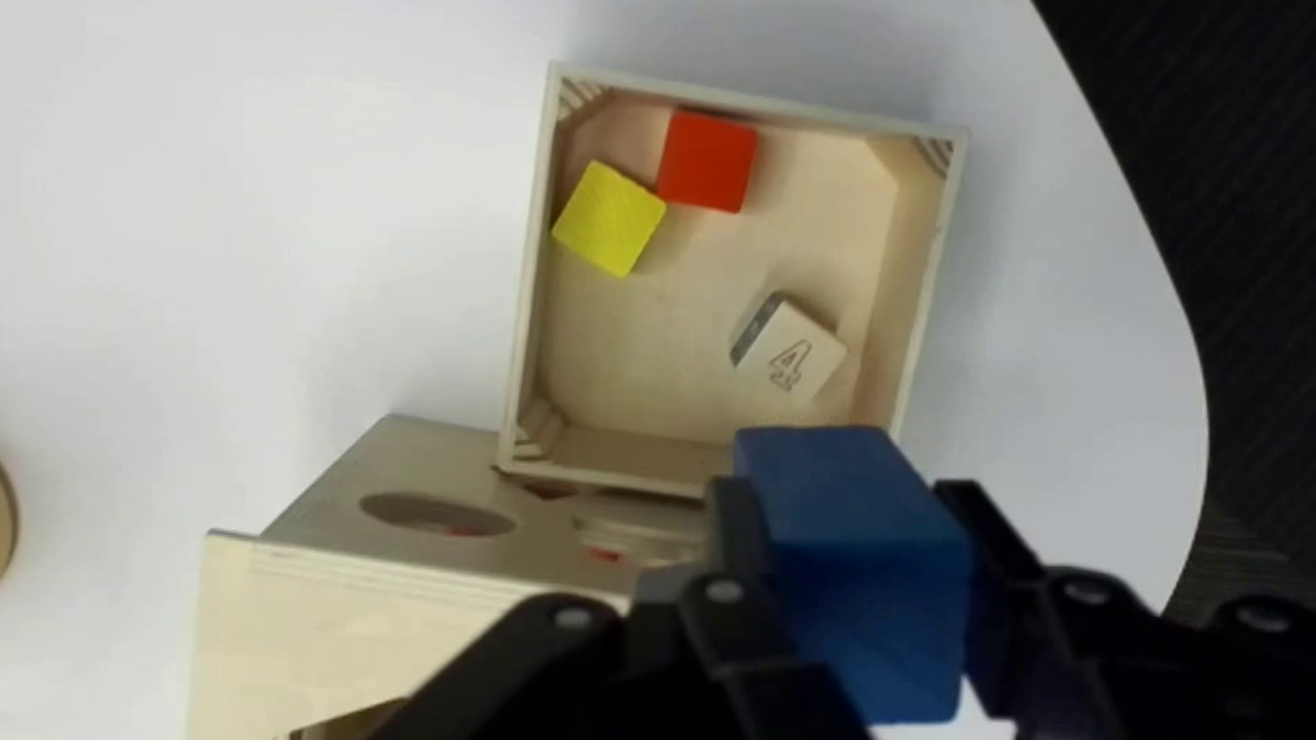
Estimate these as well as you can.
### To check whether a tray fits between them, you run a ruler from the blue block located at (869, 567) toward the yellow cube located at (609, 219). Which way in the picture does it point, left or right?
left

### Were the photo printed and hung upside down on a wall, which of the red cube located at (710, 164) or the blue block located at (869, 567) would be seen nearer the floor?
the red cube

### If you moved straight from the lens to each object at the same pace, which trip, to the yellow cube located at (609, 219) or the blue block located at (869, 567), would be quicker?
the blue block

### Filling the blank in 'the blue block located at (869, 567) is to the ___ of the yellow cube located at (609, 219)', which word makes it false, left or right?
left

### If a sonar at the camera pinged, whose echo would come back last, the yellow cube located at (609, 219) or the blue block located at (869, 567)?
the yellow cube

